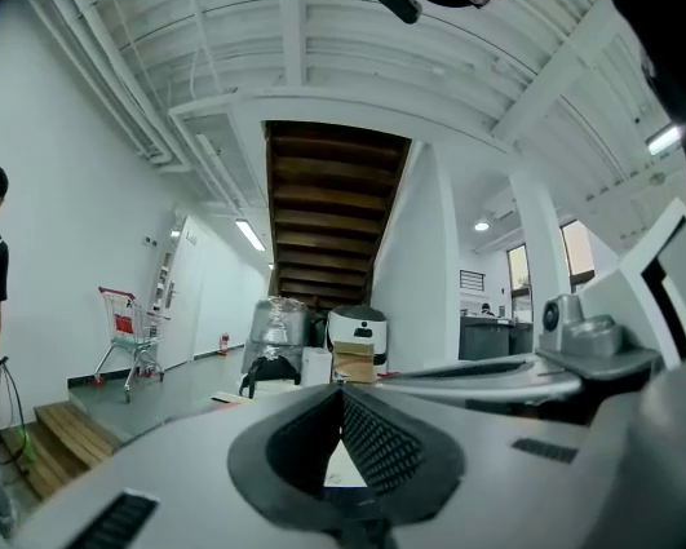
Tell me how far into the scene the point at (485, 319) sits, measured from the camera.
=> 115 cm
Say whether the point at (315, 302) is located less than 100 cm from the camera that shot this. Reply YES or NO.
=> NO
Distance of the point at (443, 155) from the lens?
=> 135 cm
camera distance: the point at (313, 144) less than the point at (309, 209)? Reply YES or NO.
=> YES
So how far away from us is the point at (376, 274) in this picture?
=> 277 cm
